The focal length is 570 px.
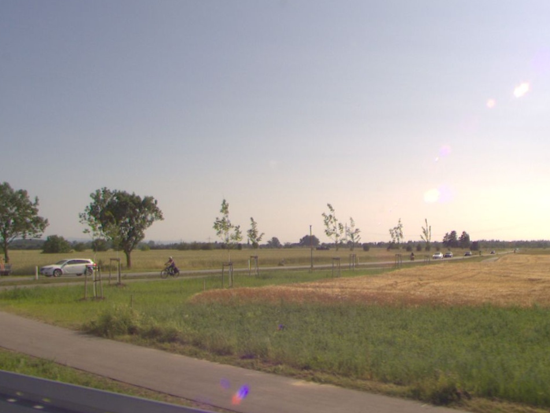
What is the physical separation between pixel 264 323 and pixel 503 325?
879 centimetres

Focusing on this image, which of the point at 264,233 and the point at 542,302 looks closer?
the point at 542,302

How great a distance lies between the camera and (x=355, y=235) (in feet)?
199

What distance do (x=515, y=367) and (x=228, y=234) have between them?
26.5 metres

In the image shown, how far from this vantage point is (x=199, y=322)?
1930cm

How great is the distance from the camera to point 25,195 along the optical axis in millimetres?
63721

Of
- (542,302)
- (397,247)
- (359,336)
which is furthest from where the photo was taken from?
(397,247)

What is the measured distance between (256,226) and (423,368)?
3598 centimetres

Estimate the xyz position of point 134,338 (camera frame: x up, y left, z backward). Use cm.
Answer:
(-419, 459, -1898)

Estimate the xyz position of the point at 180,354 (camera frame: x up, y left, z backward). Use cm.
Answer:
(-419, 275, -1678)

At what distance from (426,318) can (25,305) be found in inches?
700

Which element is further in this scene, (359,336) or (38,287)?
(38,287)

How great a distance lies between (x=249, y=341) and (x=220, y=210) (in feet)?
68.5

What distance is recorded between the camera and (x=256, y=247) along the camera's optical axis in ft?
162

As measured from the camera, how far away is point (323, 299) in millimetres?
27136

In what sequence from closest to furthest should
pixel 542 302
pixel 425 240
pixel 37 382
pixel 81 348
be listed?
1. pixel 37 382
2. pixel 81 348
3. pixel 542 302
4. pixel 425 240

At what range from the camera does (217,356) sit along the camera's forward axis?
1639 cm

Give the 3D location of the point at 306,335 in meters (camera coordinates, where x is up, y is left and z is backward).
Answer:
(-4.11, -1.06, -18.61)

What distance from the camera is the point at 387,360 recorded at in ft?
47.9

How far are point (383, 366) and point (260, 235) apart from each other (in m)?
35.1

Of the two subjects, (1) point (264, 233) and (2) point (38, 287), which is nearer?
(2) point (38, 287)

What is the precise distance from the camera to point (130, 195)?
241ft

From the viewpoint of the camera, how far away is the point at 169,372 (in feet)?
47.1
